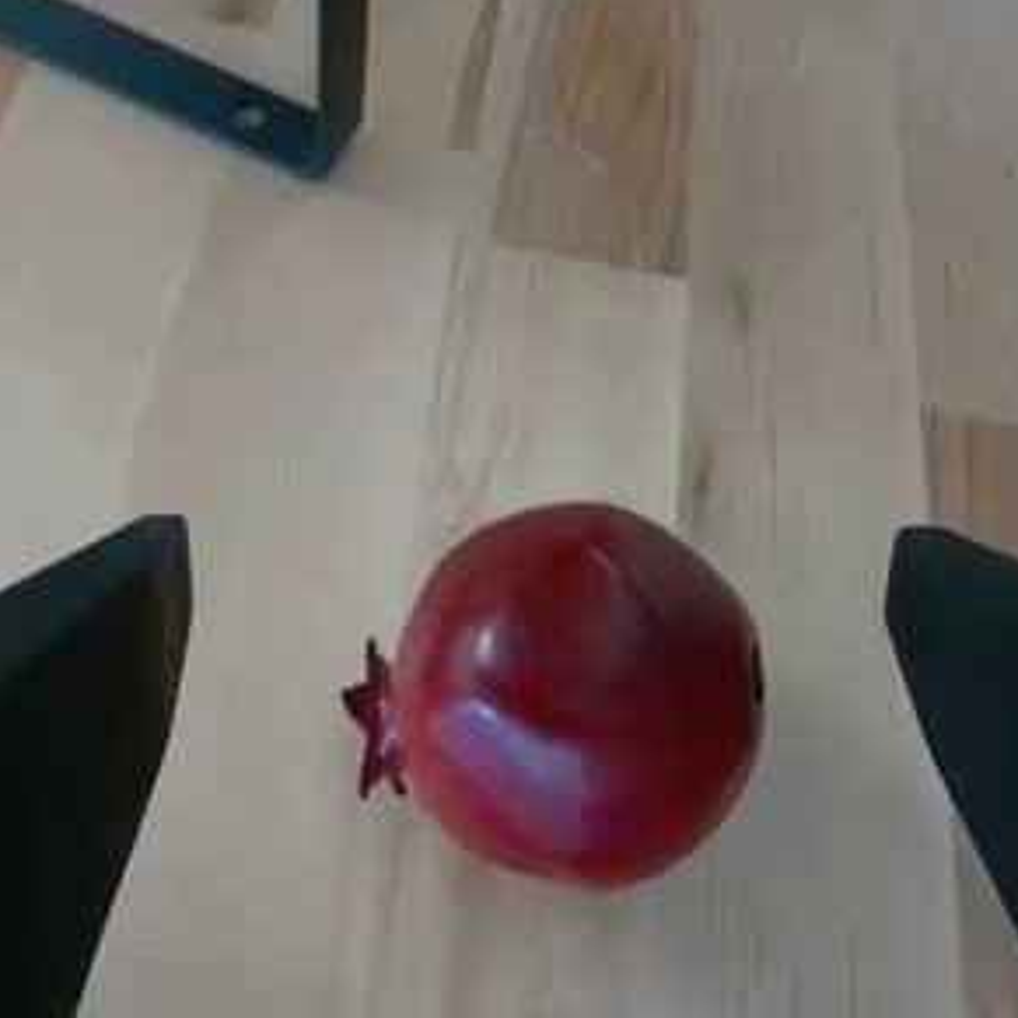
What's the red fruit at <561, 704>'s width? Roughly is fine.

~5 cm

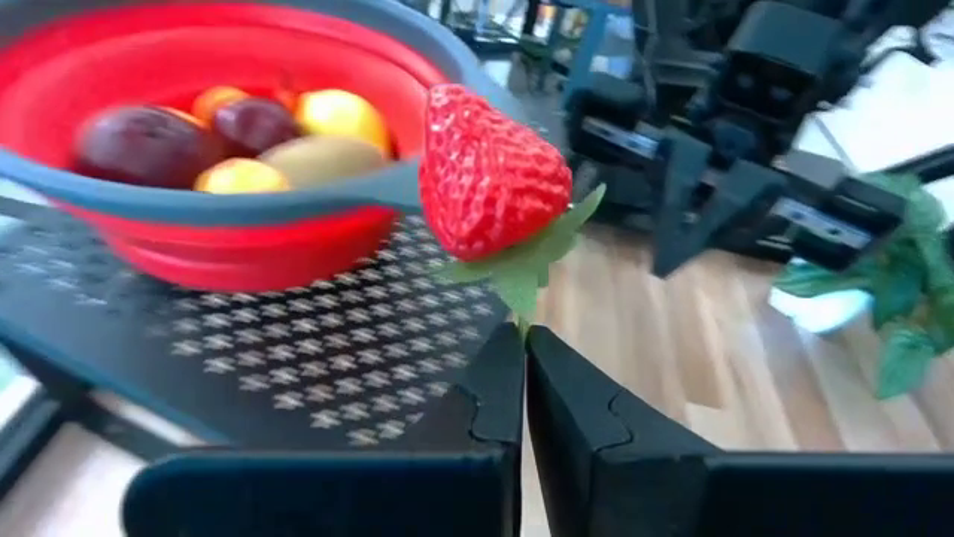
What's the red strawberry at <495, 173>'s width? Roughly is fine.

~3 cm

